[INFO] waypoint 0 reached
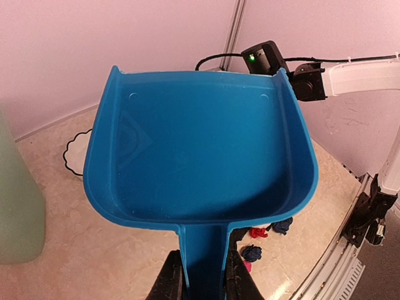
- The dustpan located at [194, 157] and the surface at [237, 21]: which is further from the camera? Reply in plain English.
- the surface at [237, 21]
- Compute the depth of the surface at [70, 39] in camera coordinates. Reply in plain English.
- Roughly 0.45 m from the viewpoint.
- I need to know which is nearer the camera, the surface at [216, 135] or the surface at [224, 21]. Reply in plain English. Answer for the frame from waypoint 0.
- the surface at [216, 135]
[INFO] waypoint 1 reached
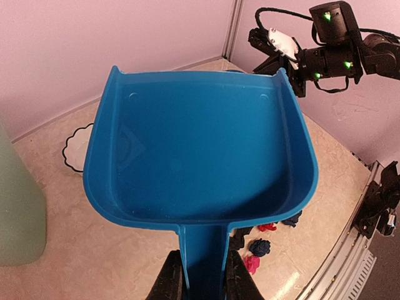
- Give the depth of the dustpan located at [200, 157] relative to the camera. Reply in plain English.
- 0.12 m, roughly.
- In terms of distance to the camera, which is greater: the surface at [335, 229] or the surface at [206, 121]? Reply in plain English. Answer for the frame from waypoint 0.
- The surface at [335, 229] is more distant.
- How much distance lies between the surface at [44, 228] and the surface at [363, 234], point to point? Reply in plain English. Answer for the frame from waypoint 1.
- Just about 0.71 m.
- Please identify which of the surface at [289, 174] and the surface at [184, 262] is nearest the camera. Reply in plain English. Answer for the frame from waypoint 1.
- The surface at [184, 262] is the nearer one.
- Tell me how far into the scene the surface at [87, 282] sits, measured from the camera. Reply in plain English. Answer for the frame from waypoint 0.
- 0.31 m from the camera.
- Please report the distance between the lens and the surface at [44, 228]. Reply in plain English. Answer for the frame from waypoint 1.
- 0.34 m from the camera.
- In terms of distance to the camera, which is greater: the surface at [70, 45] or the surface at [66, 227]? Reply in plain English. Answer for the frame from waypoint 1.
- The surface at [70, 45] is farther.
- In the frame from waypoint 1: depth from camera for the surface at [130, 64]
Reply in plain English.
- 0.64 m.
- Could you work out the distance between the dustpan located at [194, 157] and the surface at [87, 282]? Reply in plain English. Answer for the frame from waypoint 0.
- approx 0.37 m
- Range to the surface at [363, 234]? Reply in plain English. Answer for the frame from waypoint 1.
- I'd estimate 0.41 m.
